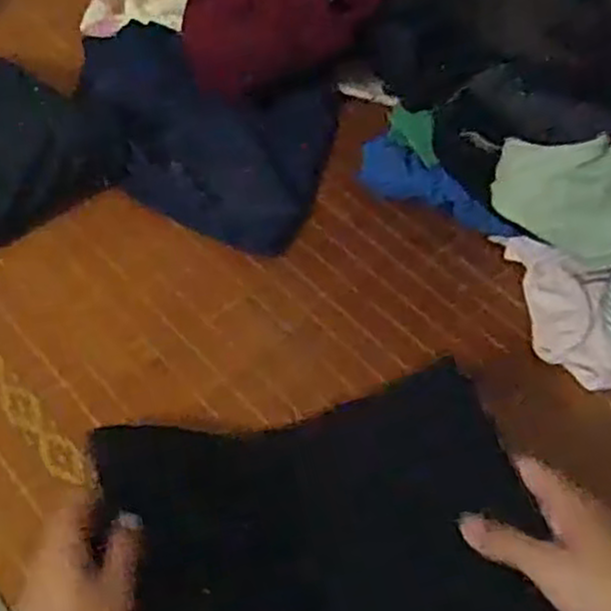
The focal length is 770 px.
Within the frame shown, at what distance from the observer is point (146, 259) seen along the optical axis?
762mm

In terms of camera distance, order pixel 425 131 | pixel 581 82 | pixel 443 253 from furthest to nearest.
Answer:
pixel 443 253, pixel 425 131, pixel 581 82

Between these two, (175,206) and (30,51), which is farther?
(30,51)

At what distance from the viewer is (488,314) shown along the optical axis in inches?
31.91

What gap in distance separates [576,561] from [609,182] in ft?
1.116

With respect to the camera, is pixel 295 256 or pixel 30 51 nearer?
pixel 295 256

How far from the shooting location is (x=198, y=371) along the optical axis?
28.11 inches

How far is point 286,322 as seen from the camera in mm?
754

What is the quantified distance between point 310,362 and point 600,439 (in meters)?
0.284

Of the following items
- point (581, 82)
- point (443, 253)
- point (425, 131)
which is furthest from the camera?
point (443, 253)

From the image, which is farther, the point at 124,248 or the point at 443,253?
the point at 443,253

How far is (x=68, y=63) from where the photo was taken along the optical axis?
894mm

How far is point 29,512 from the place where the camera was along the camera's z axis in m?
0.606

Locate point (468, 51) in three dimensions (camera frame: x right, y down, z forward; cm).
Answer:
(15.8, -24.9, 75.9)

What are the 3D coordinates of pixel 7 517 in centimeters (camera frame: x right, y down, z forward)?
(-23.5, 16.7, 60.0)

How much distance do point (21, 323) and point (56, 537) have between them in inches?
10.48

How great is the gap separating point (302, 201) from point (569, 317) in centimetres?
28.9

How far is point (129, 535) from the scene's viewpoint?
51.8cm

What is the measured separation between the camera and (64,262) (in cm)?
74.3

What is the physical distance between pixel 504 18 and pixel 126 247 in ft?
1.391

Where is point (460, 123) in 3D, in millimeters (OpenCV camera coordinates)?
(148, -177, 756)

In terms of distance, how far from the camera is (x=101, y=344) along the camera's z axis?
2.317ft

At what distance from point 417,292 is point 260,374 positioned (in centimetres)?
20.3
